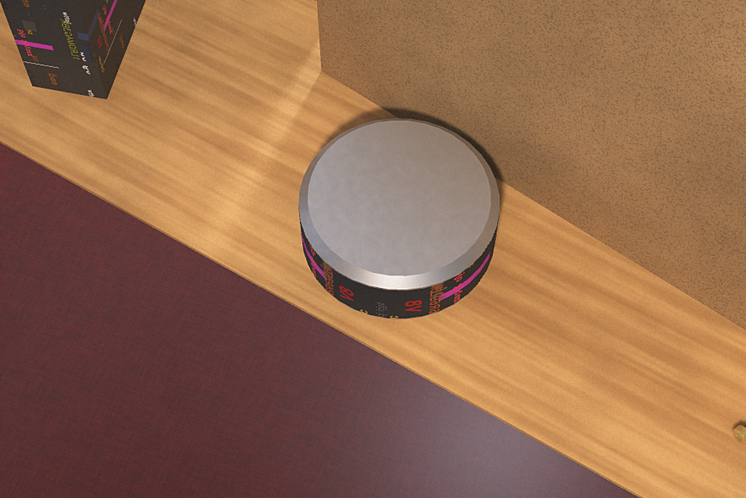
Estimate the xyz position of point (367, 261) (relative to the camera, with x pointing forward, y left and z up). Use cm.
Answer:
(53.1, 0.2, -0.5)

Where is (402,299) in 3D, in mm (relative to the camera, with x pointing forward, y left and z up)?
(537, -12, -21)

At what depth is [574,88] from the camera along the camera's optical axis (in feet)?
1.66

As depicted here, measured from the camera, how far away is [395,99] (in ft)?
1.96

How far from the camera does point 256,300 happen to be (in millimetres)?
1610

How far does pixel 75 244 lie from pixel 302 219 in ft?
3.81

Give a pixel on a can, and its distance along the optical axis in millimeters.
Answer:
[399,218], 541 millimeters

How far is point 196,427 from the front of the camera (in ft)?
5.01

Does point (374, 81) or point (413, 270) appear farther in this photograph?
point (374, 81)

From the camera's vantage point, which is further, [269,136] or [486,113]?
[269,136]

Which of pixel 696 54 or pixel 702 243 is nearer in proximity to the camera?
pixel 696 54

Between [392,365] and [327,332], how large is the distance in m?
0.09

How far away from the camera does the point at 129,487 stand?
1491 millimetres

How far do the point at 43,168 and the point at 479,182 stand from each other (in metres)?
1.26

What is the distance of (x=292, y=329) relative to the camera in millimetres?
1590

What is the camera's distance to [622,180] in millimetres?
530

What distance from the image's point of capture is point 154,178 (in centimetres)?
59.3

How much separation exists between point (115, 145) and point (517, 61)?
198mm
